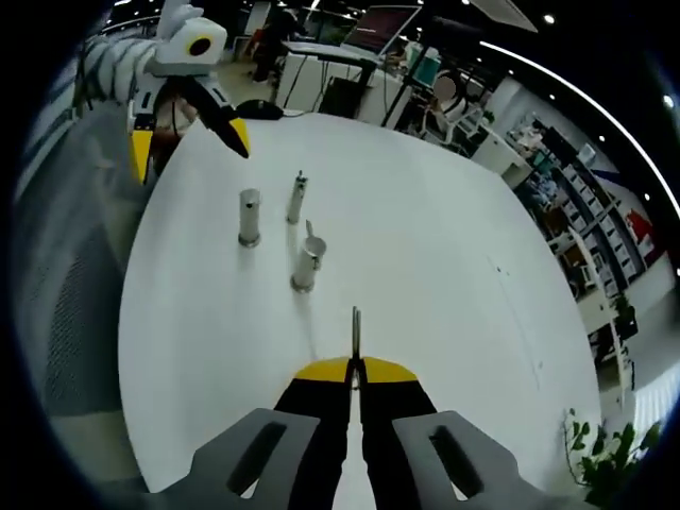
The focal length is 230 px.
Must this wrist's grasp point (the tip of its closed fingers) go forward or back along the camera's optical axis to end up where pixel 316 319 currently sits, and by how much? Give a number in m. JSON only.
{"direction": "forward", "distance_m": 0.086}

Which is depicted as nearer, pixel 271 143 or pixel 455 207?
pixel 271 143

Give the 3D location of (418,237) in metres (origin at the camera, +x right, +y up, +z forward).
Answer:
(0.103, 0.034, 0.335)

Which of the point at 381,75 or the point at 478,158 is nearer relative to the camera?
the point at 381,75

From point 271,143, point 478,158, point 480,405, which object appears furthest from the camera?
point 478,158

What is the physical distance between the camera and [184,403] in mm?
121

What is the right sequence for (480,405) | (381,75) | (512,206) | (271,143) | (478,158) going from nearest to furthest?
1. (480,405)
2. (271,143)
3. (512,206)
4. (381,75)
5. (478,158)

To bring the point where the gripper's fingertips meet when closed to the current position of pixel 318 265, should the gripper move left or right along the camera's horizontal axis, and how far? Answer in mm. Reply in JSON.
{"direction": "left", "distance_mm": 30}

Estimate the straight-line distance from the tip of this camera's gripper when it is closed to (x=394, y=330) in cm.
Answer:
11.8

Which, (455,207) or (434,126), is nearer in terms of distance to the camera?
(455,207)

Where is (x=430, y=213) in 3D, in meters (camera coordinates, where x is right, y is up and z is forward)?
(0.147, 0.085, 0.390)

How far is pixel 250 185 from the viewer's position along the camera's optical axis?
0.276 m

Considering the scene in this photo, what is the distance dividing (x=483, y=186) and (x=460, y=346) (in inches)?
23.43

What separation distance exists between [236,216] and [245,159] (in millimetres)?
123

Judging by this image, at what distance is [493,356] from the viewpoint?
0.852 feet

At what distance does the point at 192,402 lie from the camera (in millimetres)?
125

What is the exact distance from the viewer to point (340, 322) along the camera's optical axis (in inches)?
8.60

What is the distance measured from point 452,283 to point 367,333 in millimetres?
163

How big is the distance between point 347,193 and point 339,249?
109 mm

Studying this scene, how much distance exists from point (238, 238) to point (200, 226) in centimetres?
5.3

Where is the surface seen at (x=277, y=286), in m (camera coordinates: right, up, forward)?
(-0.073, -0.027, 0.216)

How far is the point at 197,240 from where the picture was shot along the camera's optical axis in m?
0.206

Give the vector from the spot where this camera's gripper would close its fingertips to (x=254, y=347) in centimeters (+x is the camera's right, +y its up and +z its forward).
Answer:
(-8.9, -1.6, 5.0)

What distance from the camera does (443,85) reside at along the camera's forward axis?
4.807ft

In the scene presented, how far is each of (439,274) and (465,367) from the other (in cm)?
13.7

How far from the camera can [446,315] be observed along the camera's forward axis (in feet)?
0.891

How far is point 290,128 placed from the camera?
1.312 feet
